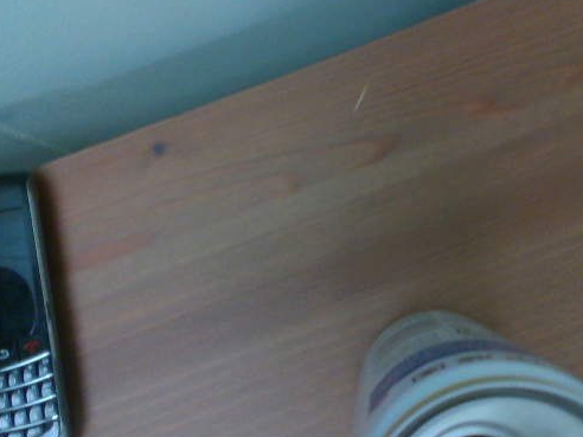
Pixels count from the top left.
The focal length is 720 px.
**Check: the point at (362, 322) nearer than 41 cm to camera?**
Yes

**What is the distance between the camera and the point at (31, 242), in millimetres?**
That's 274 mm.

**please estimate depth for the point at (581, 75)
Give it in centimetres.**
It's 26.6 cm away.

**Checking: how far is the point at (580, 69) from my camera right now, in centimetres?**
The depth is 26.6 cm.

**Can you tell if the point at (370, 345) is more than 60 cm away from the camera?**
No

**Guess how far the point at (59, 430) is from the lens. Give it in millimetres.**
Depth: 269 mm.

